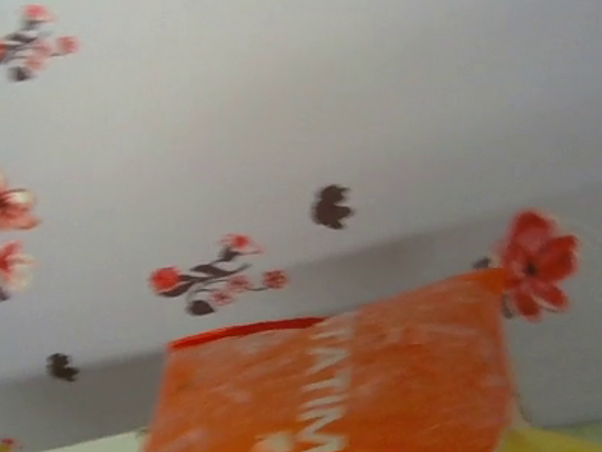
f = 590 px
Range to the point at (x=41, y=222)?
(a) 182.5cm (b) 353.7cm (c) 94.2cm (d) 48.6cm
d
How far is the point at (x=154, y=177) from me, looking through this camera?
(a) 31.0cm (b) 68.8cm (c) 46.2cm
c
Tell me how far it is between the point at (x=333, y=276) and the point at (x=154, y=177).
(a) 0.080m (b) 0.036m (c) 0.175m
c
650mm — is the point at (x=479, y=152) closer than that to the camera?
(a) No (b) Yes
b
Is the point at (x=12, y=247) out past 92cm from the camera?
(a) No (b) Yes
a
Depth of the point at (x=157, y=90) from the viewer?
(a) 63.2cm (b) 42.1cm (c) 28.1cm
b
